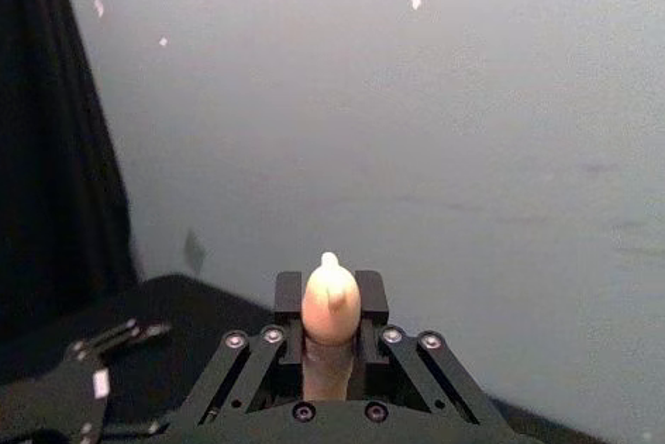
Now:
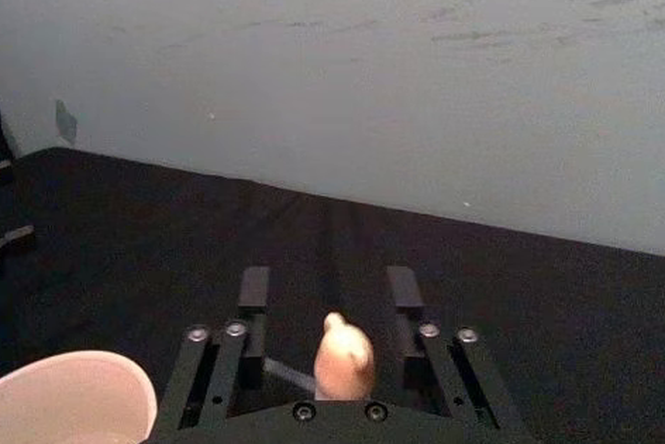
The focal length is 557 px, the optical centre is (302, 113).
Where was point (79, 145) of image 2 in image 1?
[203, 276]
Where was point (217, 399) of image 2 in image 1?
on the gripper
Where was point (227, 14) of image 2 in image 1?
[381, 184]
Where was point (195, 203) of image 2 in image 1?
hidden
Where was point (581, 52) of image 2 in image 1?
out of view
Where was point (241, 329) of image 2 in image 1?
on the gripper
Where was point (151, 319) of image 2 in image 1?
out of view
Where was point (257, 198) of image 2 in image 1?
hidden
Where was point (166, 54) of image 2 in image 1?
[310, 209]
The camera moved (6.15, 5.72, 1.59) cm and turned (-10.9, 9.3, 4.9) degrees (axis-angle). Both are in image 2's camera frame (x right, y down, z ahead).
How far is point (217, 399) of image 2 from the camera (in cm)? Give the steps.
Match in image 1: it moves with the camera, so can't triangulate
Depth ≈ 11.3 cm
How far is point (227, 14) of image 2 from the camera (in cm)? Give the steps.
Match in image 1: (381, 184)
Lens distortion: small
Without the rotation = (381, 184) rotated by (10.9, -9.3, -4.9) degrees = (291, 74)
Disparity in x = 291 − 227 = 64 px
Pixels from centre = 291 − 302 = -11 px
Depth = (focal length × move right − pixels from centre × move ahead) / disparity = (557 × 6.15 − (-11) × 1.59) / 64 = (3425.55 − (-17.49)) / 64 = 3443.04 / 64 = 53.8 cm
